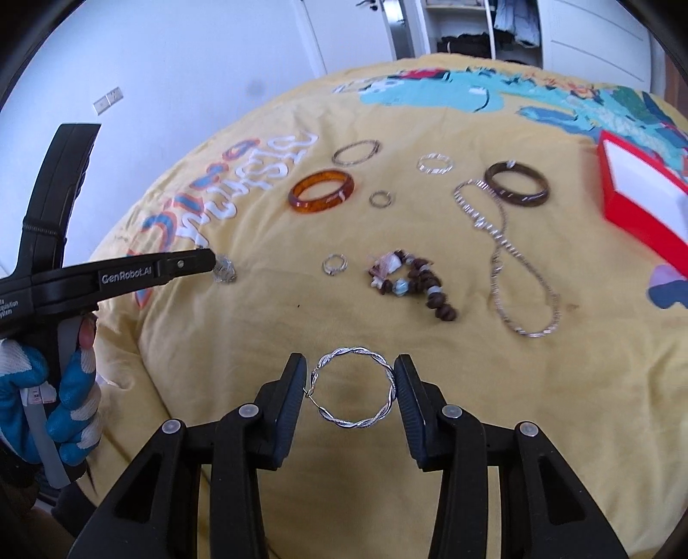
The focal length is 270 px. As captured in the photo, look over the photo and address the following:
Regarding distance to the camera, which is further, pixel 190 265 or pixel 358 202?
pixel 358 202

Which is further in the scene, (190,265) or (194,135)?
(194,135)

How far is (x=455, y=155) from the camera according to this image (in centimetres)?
26.9

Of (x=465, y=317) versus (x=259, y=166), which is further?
(x=259, y=166)

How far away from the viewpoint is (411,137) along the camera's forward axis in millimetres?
316

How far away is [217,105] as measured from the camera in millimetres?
1220

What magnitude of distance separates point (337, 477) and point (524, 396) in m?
0.115

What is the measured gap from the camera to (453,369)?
0.467 feet

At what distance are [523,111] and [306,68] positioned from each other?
2260 mm

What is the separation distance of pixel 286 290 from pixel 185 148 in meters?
1.574

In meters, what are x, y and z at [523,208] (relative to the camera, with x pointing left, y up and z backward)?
(-0.164, 0.080, -0.202)

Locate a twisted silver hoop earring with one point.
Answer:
(356, 389)

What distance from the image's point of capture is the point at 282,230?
0.822ft

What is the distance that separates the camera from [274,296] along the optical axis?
20.1 centimetres

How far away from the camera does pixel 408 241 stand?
0.684ft

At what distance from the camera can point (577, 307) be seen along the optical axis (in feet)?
0.449

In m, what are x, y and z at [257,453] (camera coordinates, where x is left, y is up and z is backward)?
(0.027, -0.046, -0.063)

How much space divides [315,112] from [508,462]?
0.613 m
